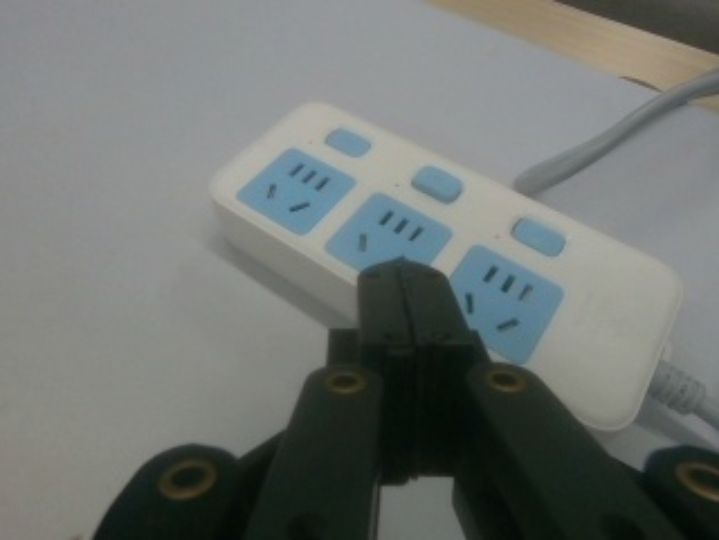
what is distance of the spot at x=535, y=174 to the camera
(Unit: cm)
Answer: 22.3
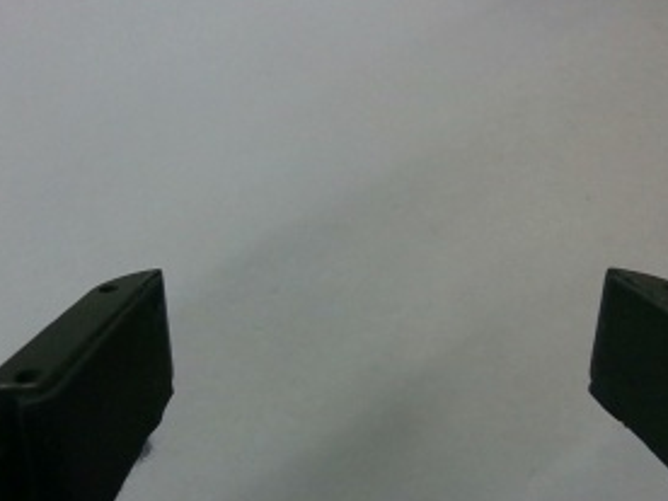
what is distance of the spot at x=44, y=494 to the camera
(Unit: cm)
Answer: 6.4
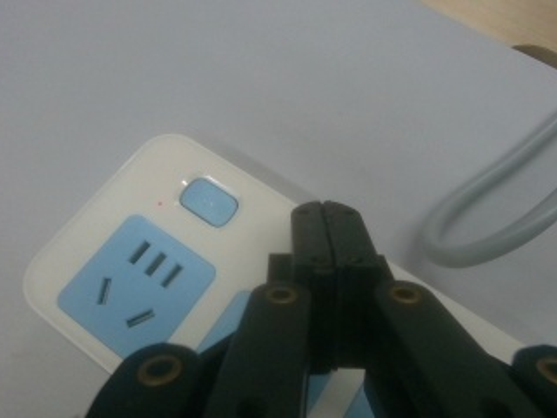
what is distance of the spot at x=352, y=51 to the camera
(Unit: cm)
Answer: 18.6
